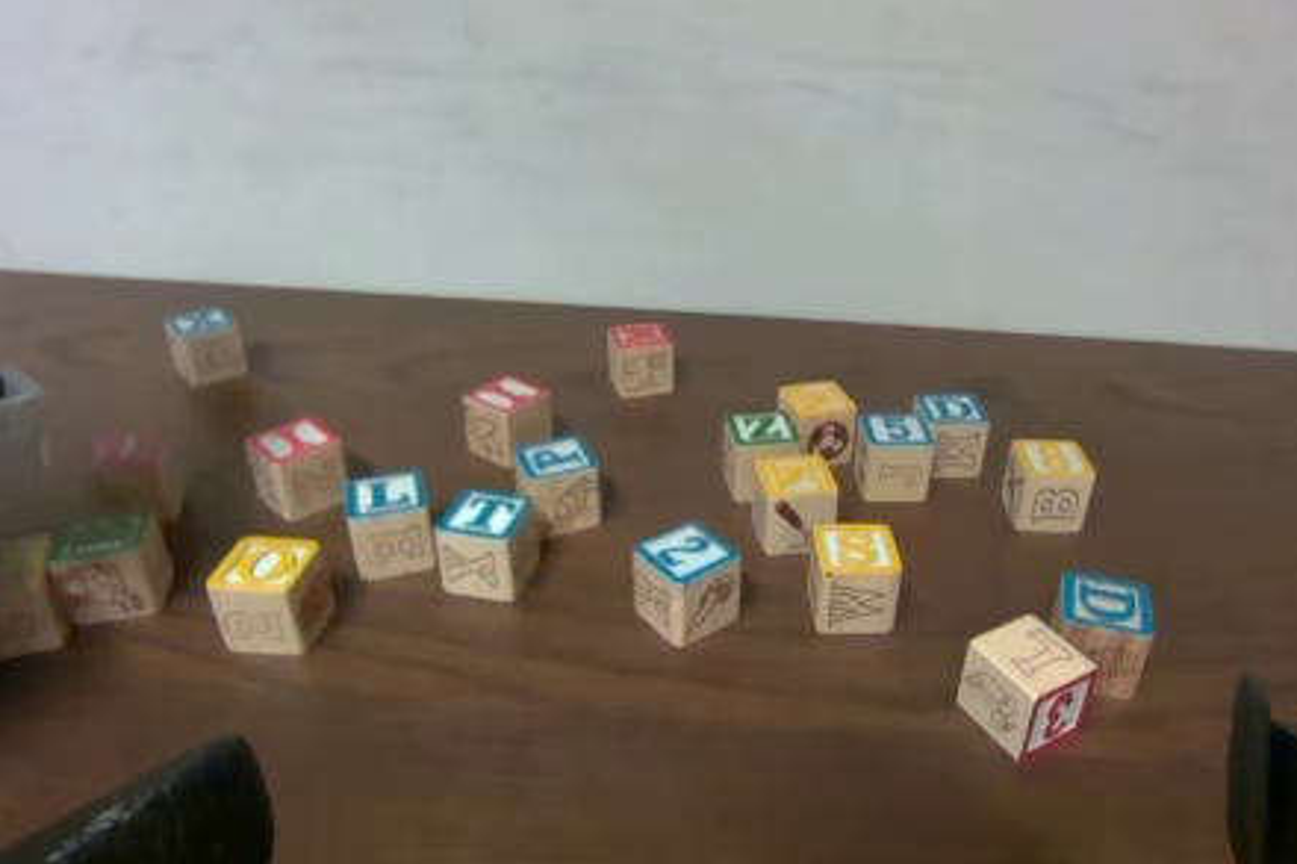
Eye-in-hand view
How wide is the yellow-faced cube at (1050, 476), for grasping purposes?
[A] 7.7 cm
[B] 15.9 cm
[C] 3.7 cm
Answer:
C
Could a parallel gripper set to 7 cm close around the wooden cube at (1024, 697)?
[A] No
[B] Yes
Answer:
B
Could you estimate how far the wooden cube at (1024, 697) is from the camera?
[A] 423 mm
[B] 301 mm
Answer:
B
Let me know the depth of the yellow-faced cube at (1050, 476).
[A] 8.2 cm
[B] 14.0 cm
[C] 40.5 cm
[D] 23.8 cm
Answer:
C
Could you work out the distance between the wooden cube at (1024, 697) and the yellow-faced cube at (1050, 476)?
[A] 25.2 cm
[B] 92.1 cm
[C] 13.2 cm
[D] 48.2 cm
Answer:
C
